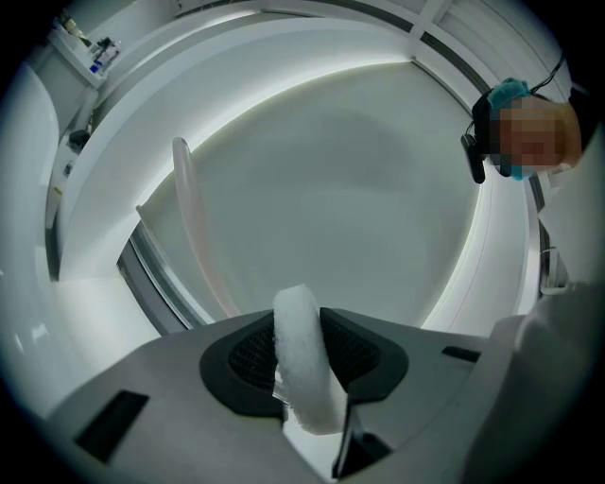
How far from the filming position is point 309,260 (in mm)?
277

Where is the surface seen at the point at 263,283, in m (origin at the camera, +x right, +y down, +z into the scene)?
(-0.075, 0.081, 0.266)

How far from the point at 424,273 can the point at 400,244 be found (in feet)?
0.38

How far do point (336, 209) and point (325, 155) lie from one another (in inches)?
5.15

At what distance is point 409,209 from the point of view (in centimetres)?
30.4

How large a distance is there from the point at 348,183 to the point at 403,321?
360 millimetres

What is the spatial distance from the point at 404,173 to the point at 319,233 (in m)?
0.29

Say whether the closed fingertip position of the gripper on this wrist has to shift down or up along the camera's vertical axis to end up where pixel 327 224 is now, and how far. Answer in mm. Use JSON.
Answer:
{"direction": "up", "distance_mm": 87}

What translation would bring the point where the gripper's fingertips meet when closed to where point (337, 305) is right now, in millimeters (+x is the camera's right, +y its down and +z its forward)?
(64, 79, 164)

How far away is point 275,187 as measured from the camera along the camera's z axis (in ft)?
0.92

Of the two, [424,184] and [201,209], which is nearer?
[201,209]

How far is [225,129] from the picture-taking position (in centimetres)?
28.2

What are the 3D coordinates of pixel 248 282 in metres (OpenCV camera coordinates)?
(-0.105, 0.080, 0.264)

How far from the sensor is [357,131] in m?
0.31

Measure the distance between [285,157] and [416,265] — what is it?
0.40m

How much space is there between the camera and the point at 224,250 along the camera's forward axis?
0.26m

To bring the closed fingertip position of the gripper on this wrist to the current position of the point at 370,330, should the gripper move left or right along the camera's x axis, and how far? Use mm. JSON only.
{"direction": "right", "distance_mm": 26}

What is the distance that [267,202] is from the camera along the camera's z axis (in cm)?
27.8

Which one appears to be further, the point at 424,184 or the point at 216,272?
the point at 424,184

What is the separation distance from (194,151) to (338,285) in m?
0.47

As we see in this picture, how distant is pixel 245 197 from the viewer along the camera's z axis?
0.28 meters

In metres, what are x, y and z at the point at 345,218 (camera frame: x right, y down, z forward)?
(0.090, -0.047, 0.288)

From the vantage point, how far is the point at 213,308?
0.25 meters

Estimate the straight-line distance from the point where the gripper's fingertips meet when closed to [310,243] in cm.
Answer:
17.6
